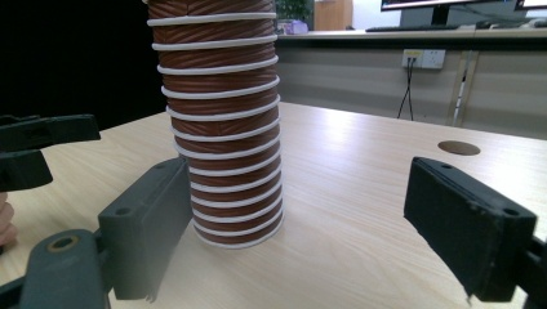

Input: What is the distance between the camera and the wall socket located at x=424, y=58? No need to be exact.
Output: About 126 cm
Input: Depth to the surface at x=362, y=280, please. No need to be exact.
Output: About 20 cm
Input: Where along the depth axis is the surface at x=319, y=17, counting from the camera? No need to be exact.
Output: About 433 cm
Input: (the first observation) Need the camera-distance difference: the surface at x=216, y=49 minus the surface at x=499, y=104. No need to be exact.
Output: About -100 cm
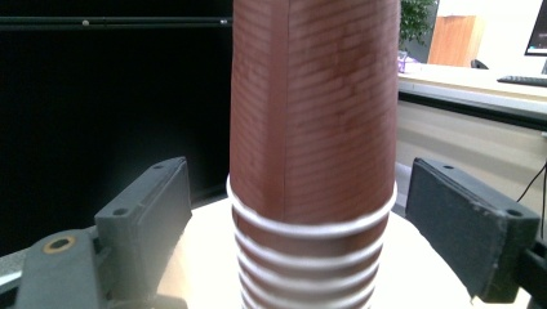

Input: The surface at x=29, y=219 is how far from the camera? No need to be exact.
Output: About 113 cm
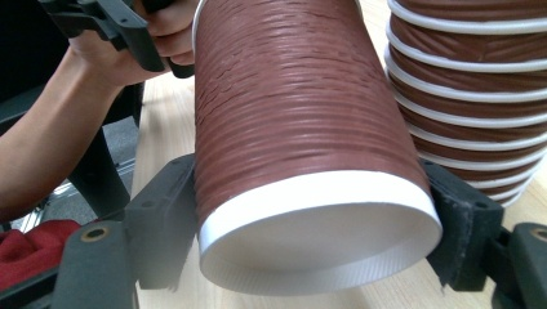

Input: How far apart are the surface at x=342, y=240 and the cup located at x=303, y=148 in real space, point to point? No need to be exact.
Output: About 3 cm
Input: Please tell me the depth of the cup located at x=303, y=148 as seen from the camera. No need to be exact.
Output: About 6 cm
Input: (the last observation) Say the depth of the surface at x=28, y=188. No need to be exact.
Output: About 27 cm
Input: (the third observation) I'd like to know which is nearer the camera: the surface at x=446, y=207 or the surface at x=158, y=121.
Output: The surface at x=446, y=207
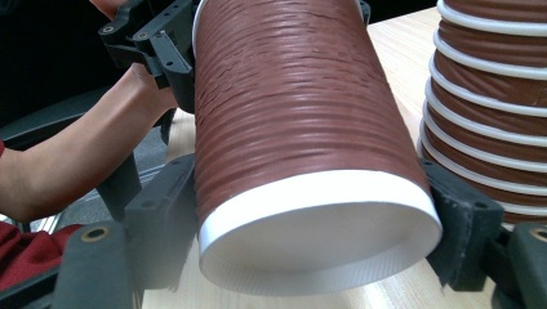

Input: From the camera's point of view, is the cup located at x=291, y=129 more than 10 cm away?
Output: No
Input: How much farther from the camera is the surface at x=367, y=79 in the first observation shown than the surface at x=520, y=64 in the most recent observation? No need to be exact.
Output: 137 cm
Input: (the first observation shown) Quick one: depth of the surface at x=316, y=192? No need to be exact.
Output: About 30 cm
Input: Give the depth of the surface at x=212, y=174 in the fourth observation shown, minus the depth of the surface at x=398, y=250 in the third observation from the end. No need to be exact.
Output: -41 cm
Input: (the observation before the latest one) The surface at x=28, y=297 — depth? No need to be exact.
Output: About 6 cm
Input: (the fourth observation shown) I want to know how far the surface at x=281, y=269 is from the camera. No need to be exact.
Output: About 8 cm
